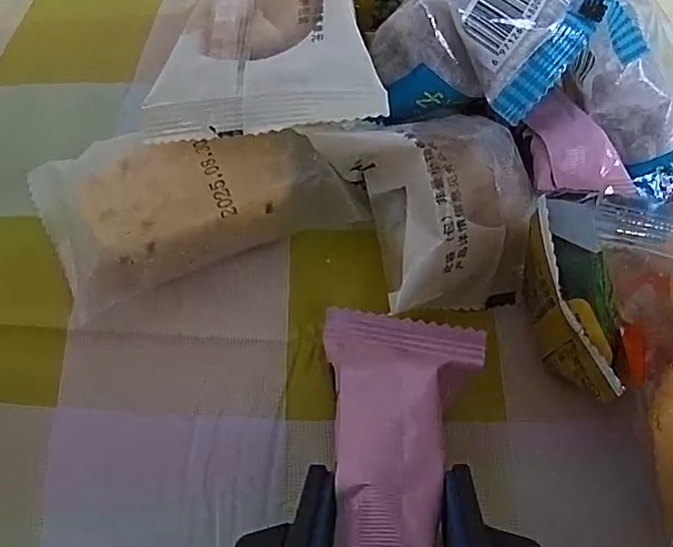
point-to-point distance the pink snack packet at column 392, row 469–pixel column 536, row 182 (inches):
3.5
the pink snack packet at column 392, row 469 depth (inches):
4.5
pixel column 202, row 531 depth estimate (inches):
5.0
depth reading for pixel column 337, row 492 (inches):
4.3
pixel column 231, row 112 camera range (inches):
6.0
